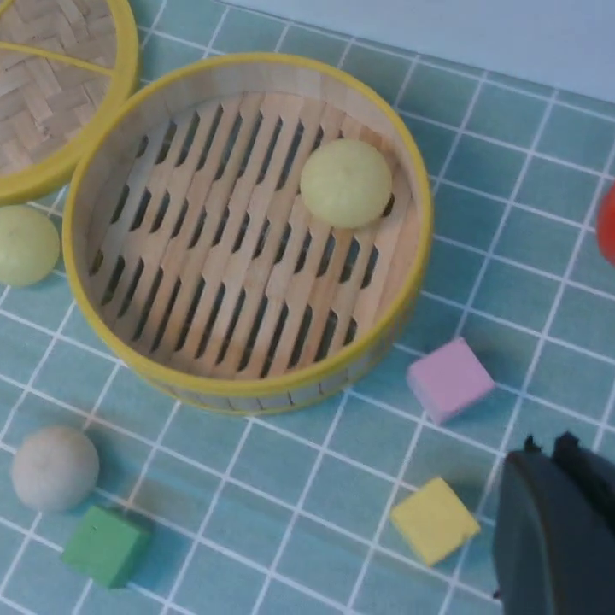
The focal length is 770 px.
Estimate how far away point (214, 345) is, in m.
0.46
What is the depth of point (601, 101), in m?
0.50
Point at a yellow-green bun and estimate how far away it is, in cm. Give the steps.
Pixel: (346, 182)
Opposite edges: (301, 183), (391, 183)
Apparent size = 391 − 301 = 90 px
Actual size ≈ 5.2 cm
Distance from the camera = focal length × actual size / apparent size = 770 × 5.2 / 90 = 44.5 cm
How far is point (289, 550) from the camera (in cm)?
45.0
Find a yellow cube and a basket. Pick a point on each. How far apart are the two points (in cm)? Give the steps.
Yellow cube: at (433, 519), depth ≈ 41.3 cm
Basket: at (247, 301), depth ≈ 46.8 cm
Gap across the image ≈ 15.2 cm
Depth gap = 46.8 − 41.3 = 5.5 cm
Straight-line distance = √(gap across the image² + depth gap²) = √(15.2² + 5.5²) = 16.2 cm
